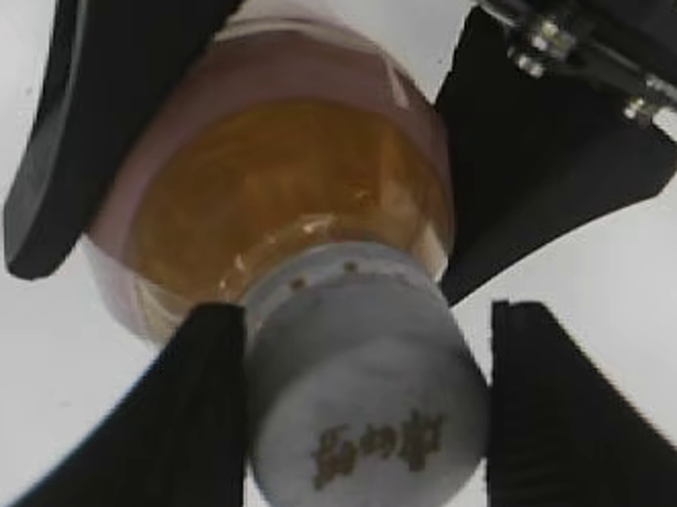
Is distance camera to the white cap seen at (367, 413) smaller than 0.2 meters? Yes
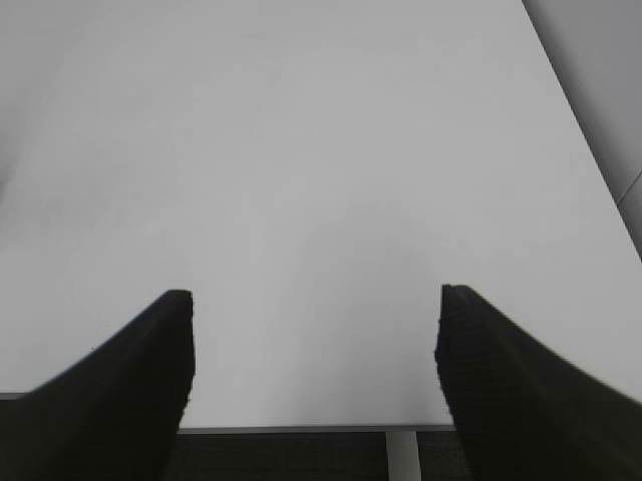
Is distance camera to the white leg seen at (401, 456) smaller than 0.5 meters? No
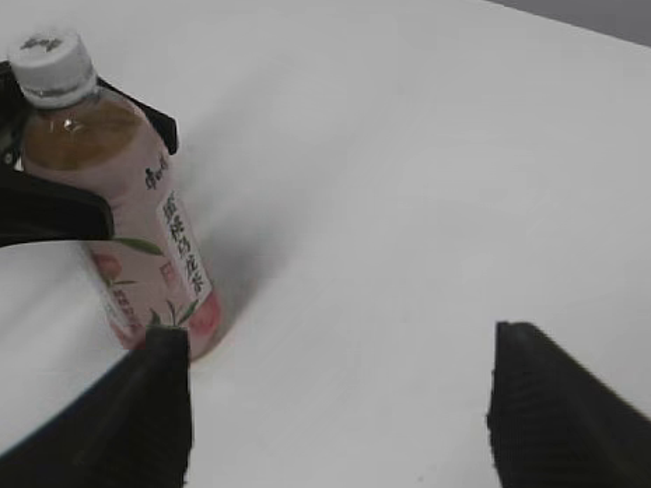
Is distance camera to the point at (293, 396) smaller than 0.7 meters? Yes
